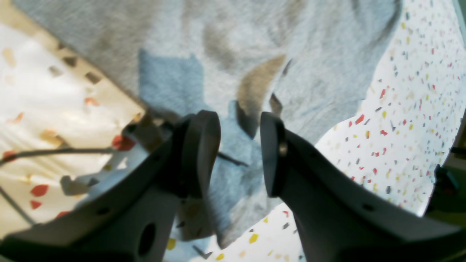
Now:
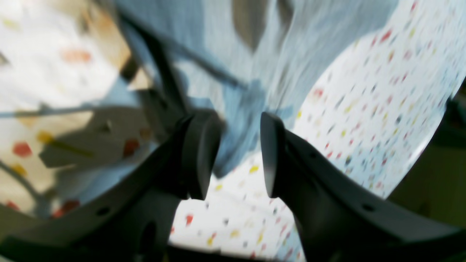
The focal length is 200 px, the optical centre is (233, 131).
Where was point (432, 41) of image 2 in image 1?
[403, 121]
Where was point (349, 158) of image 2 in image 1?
hidden
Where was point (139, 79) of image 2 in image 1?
hidden
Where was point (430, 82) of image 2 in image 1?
[412, 154]
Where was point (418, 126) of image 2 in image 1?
[411, 195]
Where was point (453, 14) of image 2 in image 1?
[416, 100]
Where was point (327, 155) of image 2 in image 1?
hidden
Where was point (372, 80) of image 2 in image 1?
[355, 154]
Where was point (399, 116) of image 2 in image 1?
[389, 186]
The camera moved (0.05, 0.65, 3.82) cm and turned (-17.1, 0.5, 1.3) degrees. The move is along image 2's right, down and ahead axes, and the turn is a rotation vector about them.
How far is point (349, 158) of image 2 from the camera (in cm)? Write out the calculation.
Same point in image 1: hidden, so can't triangulate
Depth ≈ 29.5 cm
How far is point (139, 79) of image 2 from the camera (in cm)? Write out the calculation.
Same point in image 1: hidden, so can't triangulate
Depth ≈ 12.4 cm
